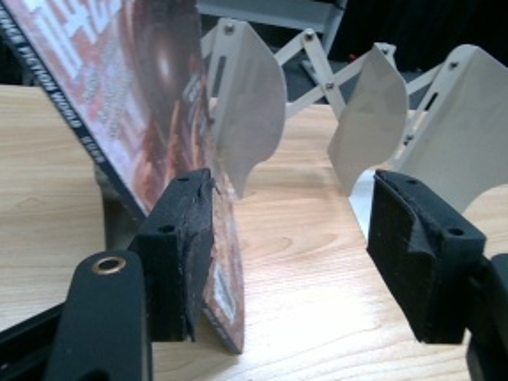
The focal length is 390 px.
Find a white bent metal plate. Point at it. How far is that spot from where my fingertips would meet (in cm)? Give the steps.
Where the fingertips would meet: pixel (287, 203), depth ≈ 11.4 cm
White bent metal plate: pixel (245, 73), depth ≈ 32.1 cm
Ahead = object depth - fingertip depth = 32.1 - 11.4 = 20.7 cm
Right of the fingertips ≈ -1.8 cm
Down from the fingertips ≈ -9.4 cm
Straight-line distance = √(ahead² + right² + down²) = √(20.7² + (-1.8)² + (-9.4)²) = 22.8 cm
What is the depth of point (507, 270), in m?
0.065
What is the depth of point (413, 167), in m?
0.451
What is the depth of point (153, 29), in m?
0.231
